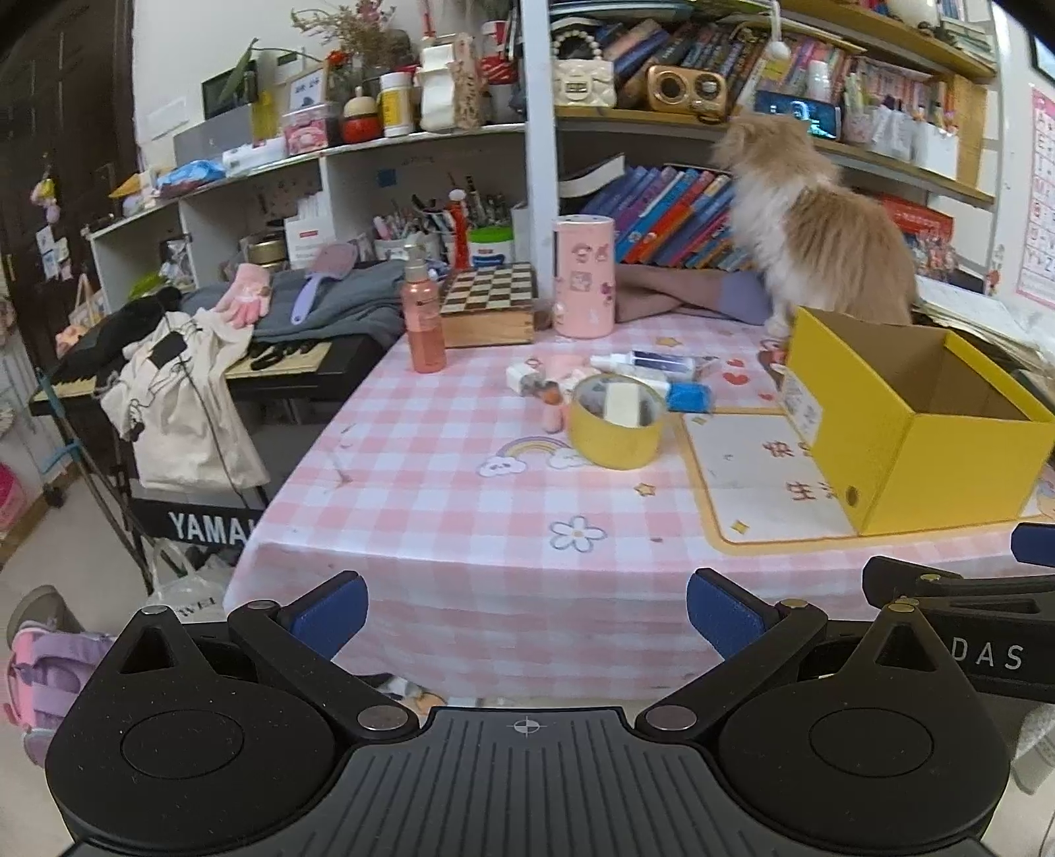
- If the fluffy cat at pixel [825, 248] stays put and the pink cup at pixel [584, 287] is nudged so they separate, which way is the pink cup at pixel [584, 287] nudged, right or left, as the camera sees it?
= left
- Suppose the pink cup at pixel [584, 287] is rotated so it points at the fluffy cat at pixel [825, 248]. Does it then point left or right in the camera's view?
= right
